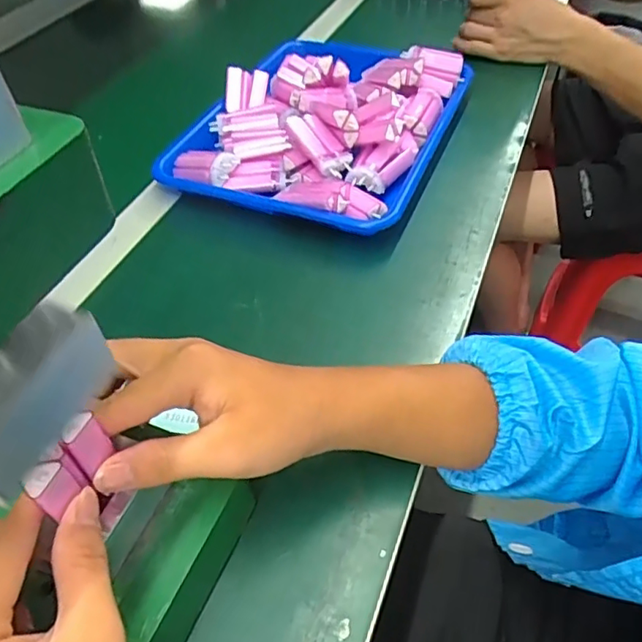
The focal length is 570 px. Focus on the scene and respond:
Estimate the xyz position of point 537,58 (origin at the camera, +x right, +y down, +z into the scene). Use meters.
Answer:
(0.271, -0.327, 0.712)

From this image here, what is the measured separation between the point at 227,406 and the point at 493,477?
17.5 cm

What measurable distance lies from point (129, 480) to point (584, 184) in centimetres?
79.9

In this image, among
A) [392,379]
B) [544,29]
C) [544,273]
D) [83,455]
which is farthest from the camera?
[544,273]

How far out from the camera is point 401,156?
1.758 ft

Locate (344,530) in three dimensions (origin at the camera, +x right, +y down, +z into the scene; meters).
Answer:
(0.014, 0.122, 0.332)

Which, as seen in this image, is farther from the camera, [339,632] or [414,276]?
[414,276]

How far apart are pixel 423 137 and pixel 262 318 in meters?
0.267

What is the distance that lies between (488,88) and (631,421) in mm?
499

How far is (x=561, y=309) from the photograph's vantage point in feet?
3.590

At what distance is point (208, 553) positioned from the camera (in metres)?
0.320

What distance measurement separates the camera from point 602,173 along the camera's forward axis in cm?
80.1

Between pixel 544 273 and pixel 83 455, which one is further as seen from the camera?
pixel 544 273

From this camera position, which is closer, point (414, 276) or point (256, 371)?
point (256, 371)

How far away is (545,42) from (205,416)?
650 millimetres

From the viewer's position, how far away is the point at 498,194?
1.763 feet

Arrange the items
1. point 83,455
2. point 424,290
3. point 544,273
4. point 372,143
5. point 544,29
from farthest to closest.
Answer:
point 544,273 > point 544,29 > point 372,143 > point 424,290 > point 83,455

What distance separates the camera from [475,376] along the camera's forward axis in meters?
0.345

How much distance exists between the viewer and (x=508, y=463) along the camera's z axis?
33.7 cm

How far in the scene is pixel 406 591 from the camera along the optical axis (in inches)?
22.40

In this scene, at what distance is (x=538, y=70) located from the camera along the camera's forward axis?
0.716 m

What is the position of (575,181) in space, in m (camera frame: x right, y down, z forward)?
(0.380, -0.207, 0.849)
